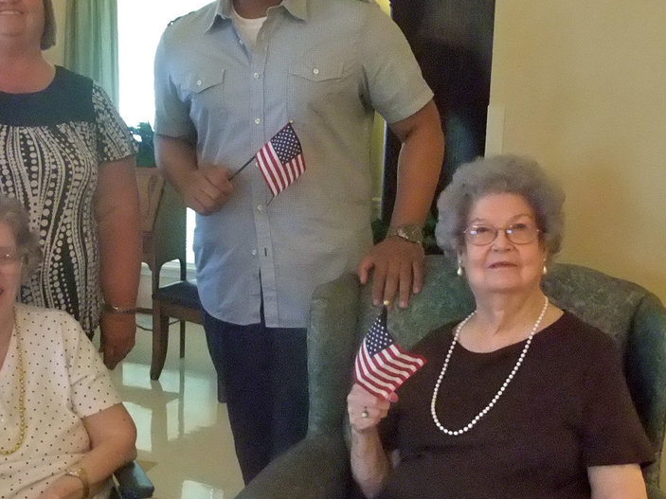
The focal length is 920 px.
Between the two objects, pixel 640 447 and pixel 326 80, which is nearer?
pixel 640 447

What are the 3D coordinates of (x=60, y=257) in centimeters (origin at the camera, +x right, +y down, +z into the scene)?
(-58, 2, 190)

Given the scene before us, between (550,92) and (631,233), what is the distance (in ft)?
1.17

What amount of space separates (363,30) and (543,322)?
2.40 ft

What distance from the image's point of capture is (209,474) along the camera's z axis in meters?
3.27

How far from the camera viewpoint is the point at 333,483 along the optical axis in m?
1.76

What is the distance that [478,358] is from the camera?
5.41 ft

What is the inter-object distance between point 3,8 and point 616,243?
1402 millimetres

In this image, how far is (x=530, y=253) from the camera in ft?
5.43

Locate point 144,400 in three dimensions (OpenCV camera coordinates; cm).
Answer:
(-85, 68, 407)

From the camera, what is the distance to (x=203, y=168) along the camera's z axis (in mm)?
1997

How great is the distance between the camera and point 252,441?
6.91 feet

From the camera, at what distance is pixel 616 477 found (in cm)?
152

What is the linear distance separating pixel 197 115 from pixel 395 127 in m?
0.44

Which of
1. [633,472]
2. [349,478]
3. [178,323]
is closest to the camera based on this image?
[633,472]

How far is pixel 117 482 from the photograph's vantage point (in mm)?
1705

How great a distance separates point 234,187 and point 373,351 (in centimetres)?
61

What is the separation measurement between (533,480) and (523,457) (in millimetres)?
40

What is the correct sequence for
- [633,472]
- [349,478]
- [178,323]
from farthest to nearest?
[178,323] → [349,478] → [633,472]

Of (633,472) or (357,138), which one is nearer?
(633,472)

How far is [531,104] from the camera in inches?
83.3

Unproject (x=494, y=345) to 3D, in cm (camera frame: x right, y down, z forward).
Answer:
(28, 17, 166)

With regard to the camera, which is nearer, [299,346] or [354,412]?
[354,412]
